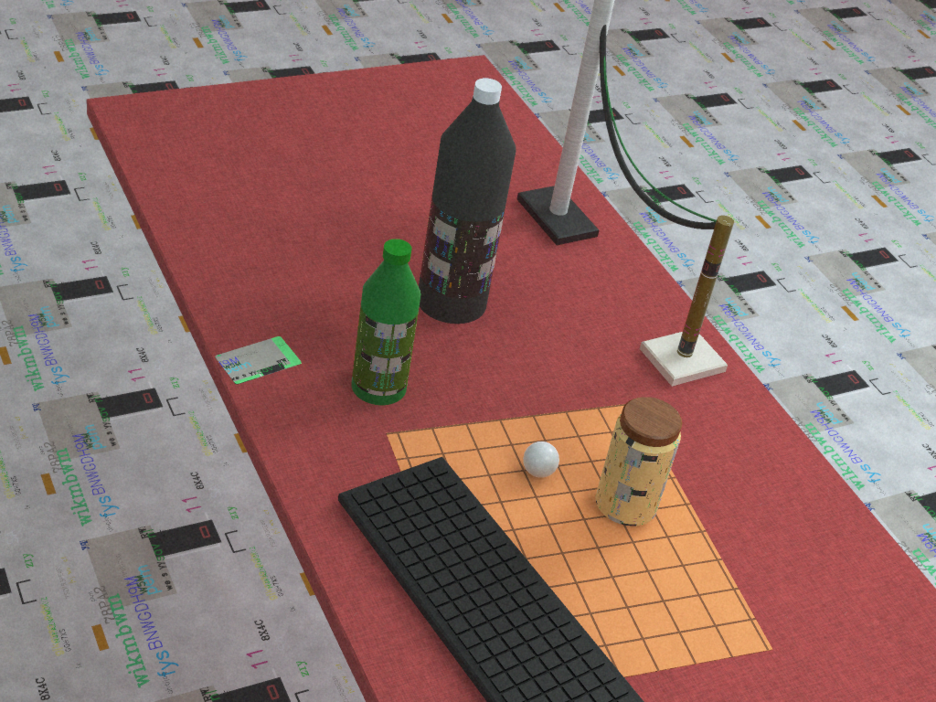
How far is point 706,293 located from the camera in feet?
5.724

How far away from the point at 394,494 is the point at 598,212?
0.646 meters

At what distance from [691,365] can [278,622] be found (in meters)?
0.822

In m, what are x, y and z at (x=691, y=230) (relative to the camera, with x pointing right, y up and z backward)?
(0.483, 0.260, -3.207)

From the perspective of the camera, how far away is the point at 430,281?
1795 mm

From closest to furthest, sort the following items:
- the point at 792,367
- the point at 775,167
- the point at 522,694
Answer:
the point at 522,694 → the point at 792,367 → the point at 775,167

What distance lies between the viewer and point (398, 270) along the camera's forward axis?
5.212 ft

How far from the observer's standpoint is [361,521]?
1.532 m

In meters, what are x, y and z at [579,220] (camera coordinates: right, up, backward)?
(0.151, 0.176, -1.999)

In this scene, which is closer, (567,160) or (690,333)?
(690,333)

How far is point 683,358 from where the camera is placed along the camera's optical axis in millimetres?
1807

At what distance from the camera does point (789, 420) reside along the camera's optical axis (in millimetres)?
1770

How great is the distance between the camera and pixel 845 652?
1509 millimetres

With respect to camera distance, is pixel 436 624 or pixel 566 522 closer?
pixel 436 624

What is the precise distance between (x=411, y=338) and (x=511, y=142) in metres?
0.255

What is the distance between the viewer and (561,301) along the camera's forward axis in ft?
6.182

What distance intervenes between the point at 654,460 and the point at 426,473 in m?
0.246

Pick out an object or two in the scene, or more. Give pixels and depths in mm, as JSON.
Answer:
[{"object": "card", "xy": [258, 360], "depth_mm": 1718}, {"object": "jar", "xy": [639, 461], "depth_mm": 1530}]
